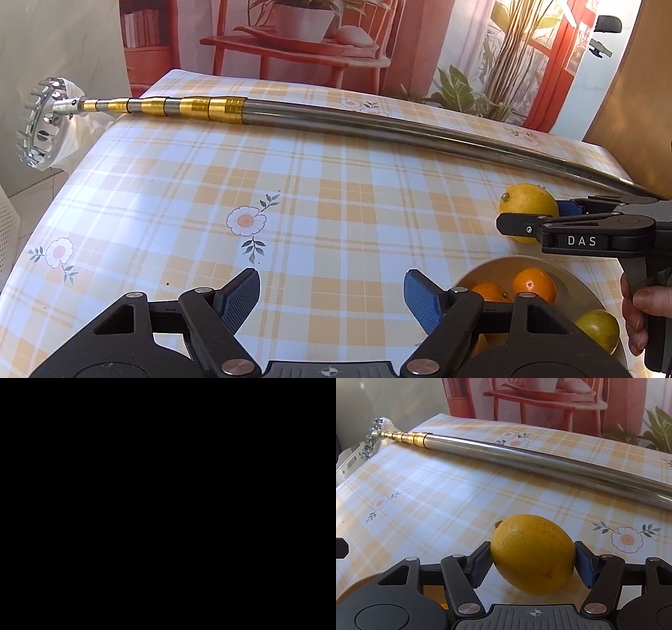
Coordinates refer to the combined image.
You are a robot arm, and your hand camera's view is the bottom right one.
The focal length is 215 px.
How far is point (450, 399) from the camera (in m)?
0.866
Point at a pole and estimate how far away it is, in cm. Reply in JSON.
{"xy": [571, 469], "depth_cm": 23.3}
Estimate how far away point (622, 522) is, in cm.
19.9
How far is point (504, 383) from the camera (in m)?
0.689
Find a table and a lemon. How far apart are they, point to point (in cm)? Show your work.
Table: pixel (433, 501), depth: about 24.8 cm
Lemon: pixel (532, 553), depth: about 11.2 cm
Gap in the image plane: about 12.6 cm
Depth gap = 24.8 - 11.2 = 13.6 cm
Distance = sqrt(gap in the image plane^2 + depth gap^2) = sqrt(12.6^2 + 13.6^2) = 18.5 cm
